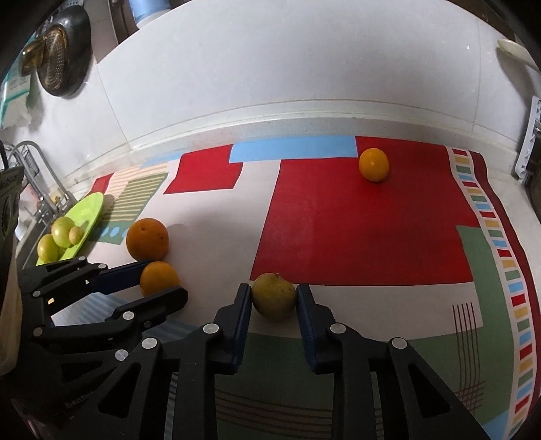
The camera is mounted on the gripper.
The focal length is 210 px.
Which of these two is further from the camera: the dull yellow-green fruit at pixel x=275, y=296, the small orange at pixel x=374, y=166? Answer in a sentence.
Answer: The small orange, it's more distant.
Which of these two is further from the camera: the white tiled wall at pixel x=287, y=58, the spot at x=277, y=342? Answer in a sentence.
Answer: The white tiled wall at pixel x=287, y=58, it's more distant.
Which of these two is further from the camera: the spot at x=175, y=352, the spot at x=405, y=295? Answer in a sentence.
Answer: The spot at x=405, y=295, it's more distant.
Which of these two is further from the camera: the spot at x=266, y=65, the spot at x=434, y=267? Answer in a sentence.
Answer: The spot at x=266, y=65, it's more distant.
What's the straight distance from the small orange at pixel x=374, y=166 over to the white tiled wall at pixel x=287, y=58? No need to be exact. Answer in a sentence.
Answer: It's about 16 centimeters.
